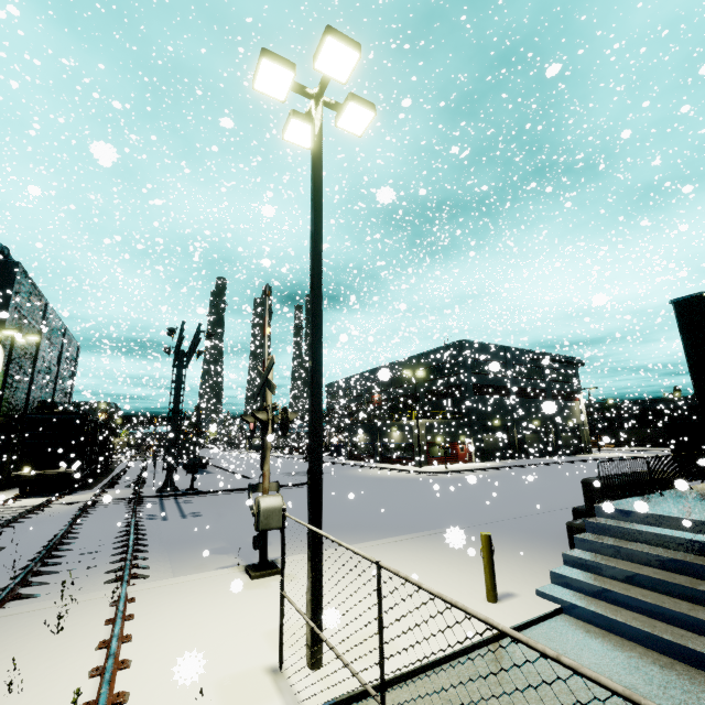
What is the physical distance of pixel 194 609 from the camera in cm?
654

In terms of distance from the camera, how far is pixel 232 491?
23000mm

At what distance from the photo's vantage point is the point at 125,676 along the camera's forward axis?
4.69 m

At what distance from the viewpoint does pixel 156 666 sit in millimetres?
4879

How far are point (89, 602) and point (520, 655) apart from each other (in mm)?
7870

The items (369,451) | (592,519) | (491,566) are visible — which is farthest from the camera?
(369,451)

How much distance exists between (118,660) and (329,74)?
1017cm

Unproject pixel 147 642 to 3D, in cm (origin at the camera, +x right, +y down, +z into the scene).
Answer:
(-320, 452, 549)

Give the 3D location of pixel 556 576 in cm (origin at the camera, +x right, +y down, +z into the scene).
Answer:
(406, 446, 701)

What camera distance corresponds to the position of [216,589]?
741cm

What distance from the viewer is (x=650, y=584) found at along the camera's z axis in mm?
6113

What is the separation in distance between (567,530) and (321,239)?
9.43m

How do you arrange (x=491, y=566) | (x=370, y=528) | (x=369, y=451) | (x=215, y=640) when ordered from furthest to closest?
(x=369, y=451) → (x=370, y=528) → (x=491, y=566) → (x=215, y=640)

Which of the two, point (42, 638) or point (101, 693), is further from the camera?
point (42, 638)

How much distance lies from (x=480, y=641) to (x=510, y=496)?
16.2m

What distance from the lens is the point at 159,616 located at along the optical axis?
6.33 metres

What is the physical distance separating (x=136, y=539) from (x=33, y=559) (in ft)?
8.32

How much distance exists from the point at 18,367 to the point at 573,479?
41.7m

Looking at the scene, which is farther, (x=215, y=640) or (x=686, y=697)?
(x=215, y=640)

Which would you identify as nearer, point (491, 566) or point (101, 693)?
point (101, 693)

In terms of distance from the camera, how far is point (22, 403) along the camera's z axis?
27.7 metres

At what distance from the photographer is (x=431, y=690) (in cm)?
451

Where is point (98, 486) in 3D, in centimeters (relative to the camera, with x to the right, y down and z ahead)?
(-1937, 1021, 2689)
